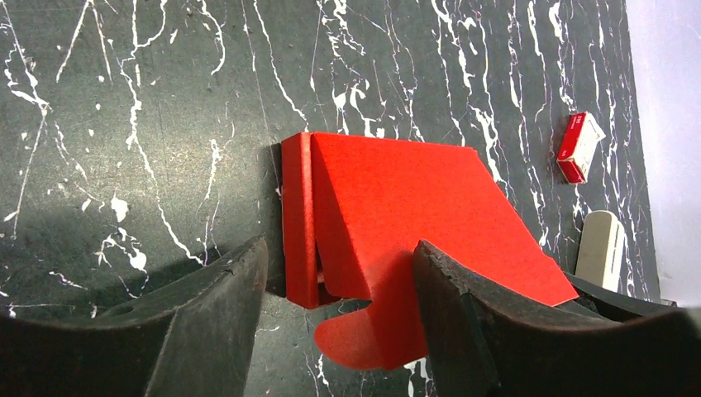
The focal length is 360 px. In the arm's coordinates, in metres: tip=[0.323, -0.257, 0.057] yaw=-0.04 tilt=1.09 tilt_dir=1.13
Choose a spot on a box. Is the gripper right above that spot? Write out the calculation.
Box: pixel (585, 134)
Spot straight below the gripper: (338, 244)
Offset right in the image ≈ 0.330 m
Offset up in the image ≈ 0.105 m
Image right, in the arm's axes = (cos(yaw), sin(yaw)) = (cos(-0.04), sin(-0.04)) = (0.999, -0.040)
Image up, in the arm's axes = (-sin(yaw), cos(yaw)) = (0.040, 0.999)
Move = offset right × image right + offset up × image up = 0.330 × (0.999, -0.040) + 0.105 × (0.040, 0.999) = (0.334, 0.092) m
New position = tip + move = (0.323, -0.257) + (0.334, 0.092) = (0.657, -0.165) m
Distance to move = √(0.334² + 0.092²) = 0.346 m
Lined up (within 0.02 m)? 0.346 ≥ 0.02, so no
